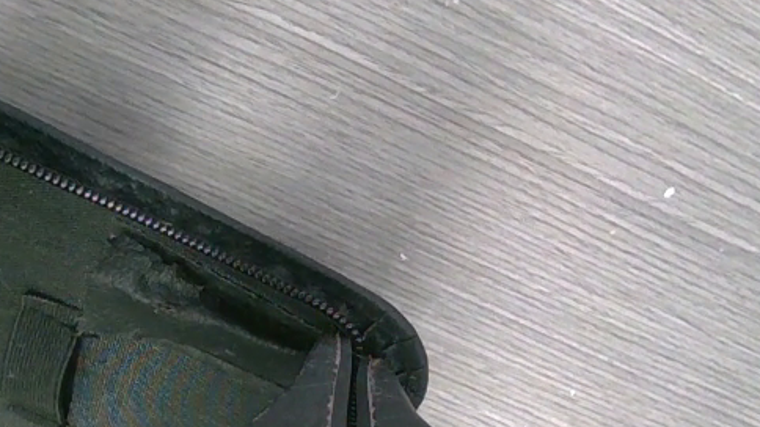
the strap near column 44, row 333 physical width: 1.8 cm
